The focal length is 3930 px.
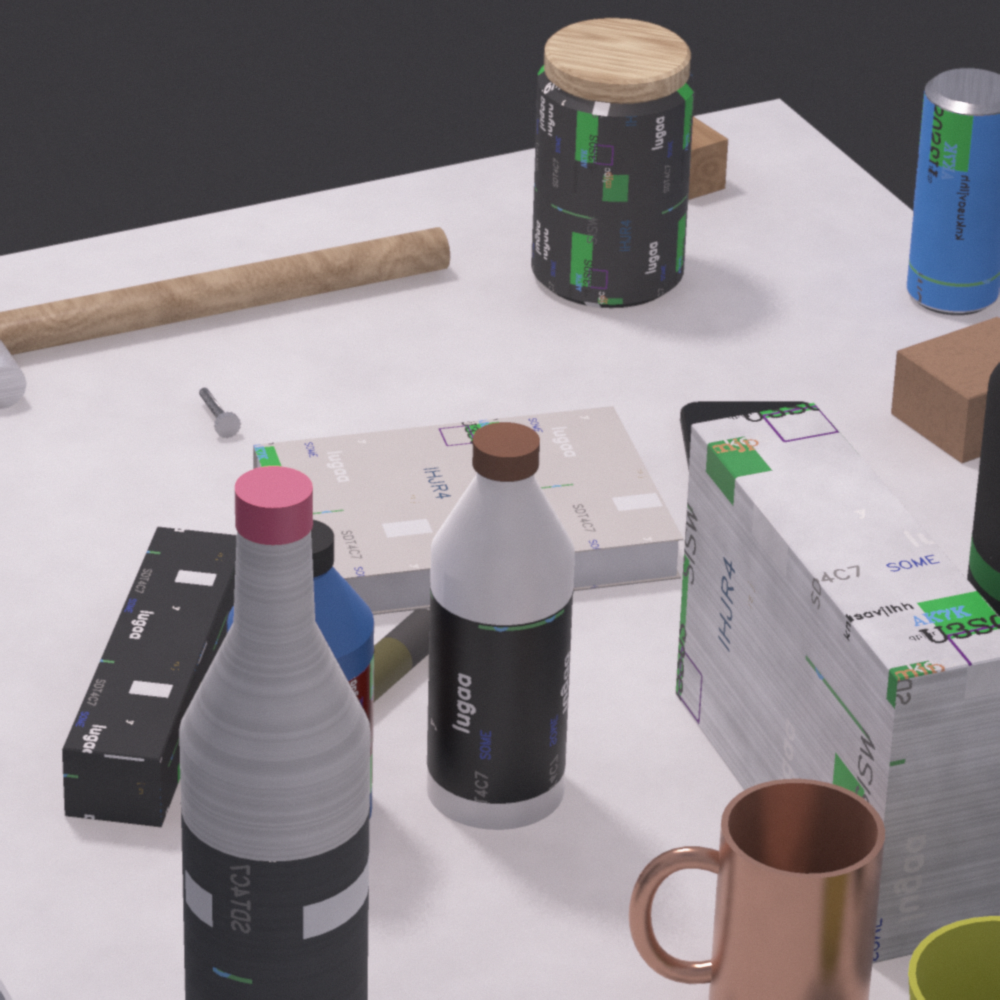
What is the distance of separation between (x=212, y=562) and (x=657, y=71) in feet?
1.389

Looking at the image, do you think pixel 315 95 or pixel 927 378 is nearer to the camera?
pixel 927 378

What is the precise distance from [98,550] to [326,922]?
0.477 m

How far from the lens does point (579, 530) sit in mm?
1995

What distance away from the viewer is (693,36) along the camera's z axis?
4.655m

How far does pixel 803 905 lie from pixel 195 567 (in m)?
0.426

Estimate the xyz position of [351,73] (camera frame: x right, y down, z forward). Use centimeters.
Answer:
(-17.2, -49.3, 454.8)

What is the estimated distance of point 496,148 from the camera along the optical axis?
14.429 feet

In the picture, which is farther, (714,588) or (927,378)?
(927,378)

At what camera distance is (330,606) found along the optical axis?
1.753 meters

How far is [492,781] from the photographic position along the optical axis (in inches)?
71.13

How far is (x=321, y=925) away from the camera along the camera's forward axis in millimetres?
1578

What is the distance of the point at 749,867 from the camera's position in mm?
1635

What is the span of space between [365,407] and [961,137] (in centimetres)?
36.4

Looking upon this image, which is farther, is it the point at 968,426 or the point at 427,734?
the point at 968,426

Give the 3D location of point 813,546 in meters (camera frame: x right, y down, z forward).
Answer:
(0.139, 0.021, 1.748)

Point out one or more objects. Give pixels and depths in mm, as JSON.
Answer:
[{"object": "bolt", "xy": [223, 418], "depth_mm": 2100}, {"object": "box", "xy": [149, 680], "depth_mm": 1847}]

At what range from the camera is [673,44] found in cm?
219.9
